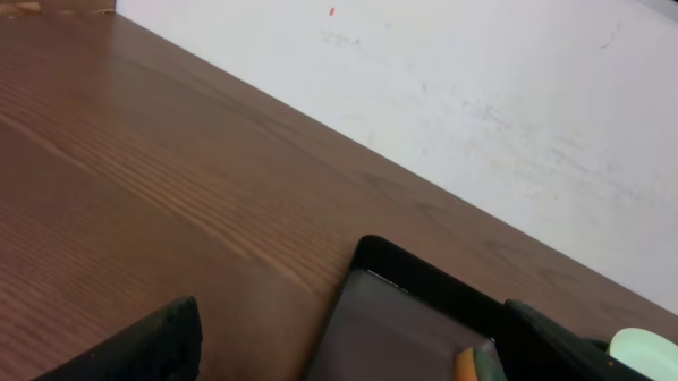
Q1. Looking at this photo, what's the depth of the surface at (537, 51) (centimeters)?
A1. Close to 50.1 cm.

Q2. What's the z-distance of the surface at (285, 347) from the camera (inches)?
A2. Estimated at 10.8 in.

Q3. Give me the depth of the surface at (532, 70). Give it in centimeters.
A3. Roughly 51.2 cm from the viewpoint.

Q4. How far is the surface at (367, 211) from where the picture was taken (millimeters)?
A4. It's about 471 mm away.

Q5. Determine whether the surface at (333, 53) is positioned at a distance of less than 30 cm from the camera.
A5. no

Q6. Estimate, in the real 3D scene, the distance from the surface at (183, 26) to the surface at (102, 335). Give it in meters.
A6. Estimated: 0.544 m.

